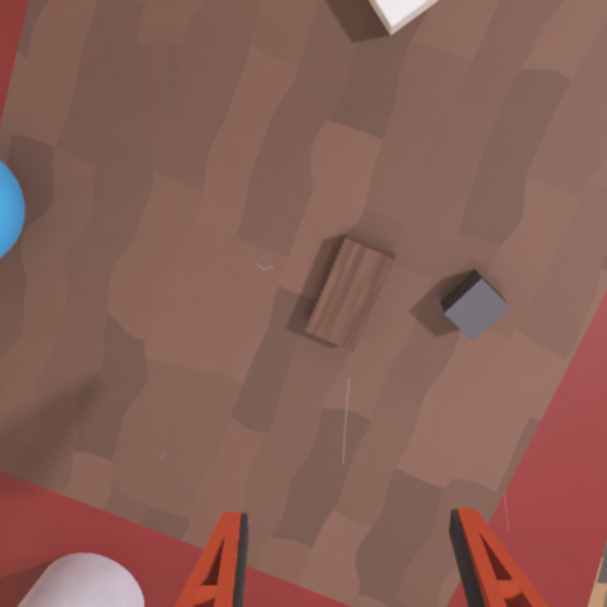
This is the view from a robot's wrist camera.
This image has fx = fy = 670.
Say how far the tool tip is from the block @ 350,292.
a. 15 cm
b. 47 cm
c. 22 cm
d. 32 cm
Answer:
c
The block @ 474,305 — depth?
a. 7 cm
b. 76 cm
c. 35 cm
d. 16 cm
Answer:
c
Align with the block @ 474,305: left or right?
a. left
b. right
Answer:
b
